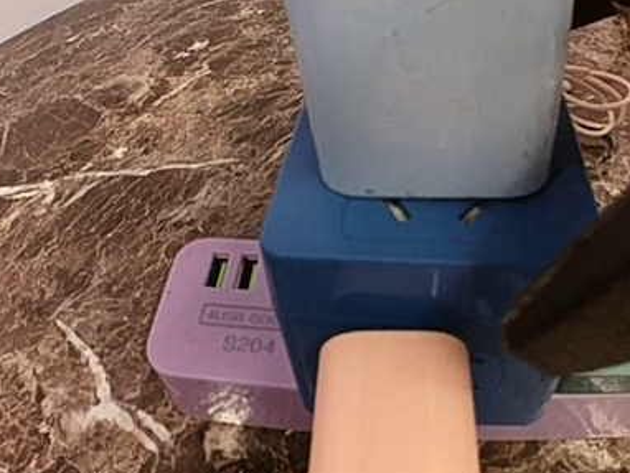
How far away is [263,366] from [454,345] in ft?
0.214

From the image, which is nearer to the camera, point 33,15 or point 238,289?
point 238,289

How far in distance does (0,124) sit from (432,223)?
0.991 feet

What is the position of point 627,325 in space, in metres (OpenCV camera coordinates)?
(0.036, 0.011, 0.058)

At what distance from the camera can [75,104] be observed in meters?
0.305

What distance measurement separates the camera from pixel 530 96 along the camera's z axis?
7.8 cm

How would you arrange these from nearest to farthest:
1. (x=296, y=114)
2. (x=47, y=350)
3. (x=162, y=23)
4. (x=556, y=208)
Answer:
(x=556, y=208) → (x=47, y=350) → (x=296, y=114) → (x=162, y=23)

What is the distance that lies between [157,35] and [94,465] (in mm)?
287

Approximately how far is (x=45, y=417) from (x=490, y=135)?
0.167m

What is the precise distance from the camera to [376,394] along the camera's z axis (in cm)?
8.6

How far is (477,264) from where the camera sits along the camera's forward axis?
8.7 cm

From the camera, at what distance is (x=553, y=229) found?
0.291 feet

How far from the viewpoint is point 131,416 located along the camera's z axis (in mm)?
171

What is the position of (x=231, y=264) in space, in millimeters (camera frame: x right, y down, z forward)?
(-25, 8, 167)

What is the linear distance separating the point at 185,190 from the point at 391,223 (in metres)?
0.167

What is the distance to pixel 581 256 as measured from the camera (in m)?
0.056

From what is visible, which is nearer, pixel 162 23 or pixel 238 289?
pixel 238 289

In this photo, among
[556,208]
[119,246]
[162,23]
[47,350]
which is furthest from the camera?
[162,23]

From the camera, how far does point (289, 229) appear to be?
0.095 m

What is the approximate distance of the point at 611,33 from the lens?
32.9cm

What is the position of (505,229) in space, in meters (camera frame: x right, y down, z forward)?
(0.031, -0.001, 0.090)

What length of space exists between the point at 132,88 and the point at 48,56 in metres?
0.102

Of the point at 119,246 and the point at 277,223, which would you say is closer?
the point at 277,223
